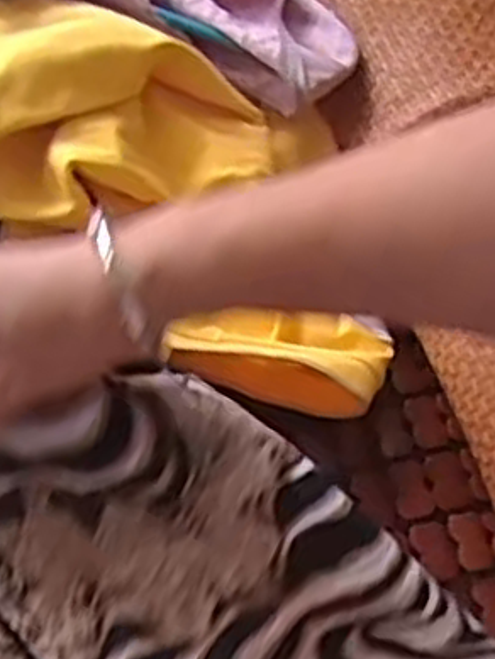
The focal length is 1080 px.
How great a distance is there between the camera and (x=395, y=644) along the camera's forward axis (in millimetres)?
439

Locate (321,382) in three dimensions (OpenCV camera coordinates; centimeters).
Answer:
(3.2, 2.3, 47.8)

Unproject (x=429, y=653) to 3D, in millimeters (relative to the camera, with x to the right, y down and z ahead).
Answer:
(74, 132, 438)

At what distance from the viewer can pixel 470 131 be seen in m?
0.35

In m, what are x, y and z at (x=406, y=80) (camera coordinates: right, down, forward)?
(0.075, -0.119, 0.535)

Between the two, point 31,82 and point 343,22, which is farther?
point 343,22

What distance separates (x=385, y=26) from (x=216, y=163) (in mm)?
113

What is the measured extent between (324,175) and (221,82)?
0.596 feet

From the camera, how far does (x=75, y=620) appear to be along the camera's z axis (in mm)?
414

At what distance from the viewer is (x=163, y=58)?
1.720ft

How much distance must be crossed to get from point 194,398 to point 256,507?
0.174 ft

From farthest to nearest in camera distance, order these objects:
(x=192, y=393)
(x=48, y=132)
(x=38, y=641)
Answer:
(x=48, y=132) > (x=192, y=393) > (x=38, y=641)

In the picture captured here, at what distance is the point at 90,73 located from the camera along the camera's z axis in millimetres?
508

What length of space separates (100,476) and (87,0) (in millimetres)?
246

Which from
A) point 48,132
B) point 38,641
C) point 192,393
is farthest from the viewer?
point 48,132

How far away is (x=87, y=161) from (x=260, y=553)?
0.632 feet

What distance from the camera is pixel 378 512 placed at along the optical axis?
1.580ft

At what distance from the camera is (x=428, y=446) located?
20.04 inches

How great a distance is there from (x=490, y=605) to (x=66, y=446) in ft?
0.64

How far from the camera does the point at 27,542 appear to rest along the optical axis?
1.398 ft

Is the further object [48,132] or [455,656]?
[48,132]

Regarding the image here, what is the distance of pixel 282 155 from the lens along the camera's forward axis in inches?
21.22

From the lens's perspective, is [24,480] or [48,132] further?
[48,132]
